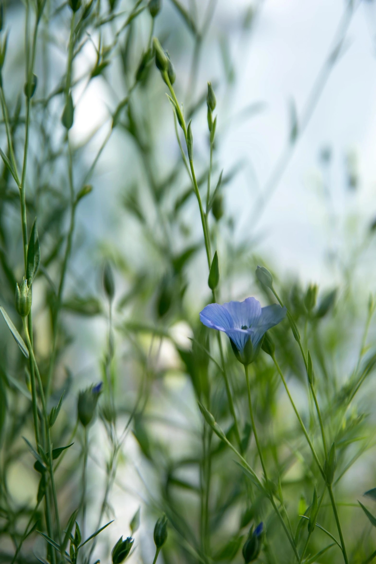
At what distance from the camera does the thin green stalk near column 299, row 418 appear in centimetres?
17.2cm

depth from camera for the green leaf near column 32, row 254
Give it in centimetres.
19.2cm

The veined petal near column 244, row 312 is how far from the camera in centimetres?
19.0cm

What's the camera's distance to the blue flower near column 243, row 324 in centimetres?
19.7cm

the spot at column 31, row 255 further from lens than the spot at column 199, row 361
No

Which of the spot at column 234, row 321 and the spot at column 197, row 359 is at the greater distance from the camera?
The spot at column 197, row 359

